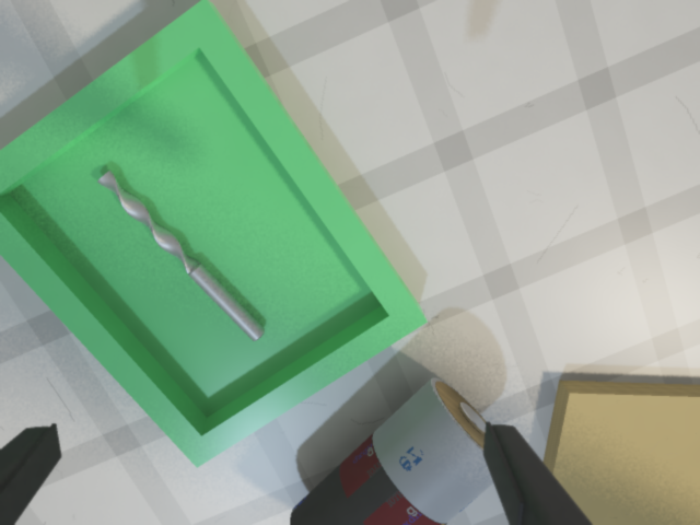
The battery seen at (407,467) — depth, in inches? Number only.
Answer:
6.4
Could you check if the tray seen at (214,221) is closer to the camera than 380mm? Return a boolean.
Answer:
True
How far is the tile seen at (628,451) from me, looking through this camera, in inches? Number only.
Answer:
7.5
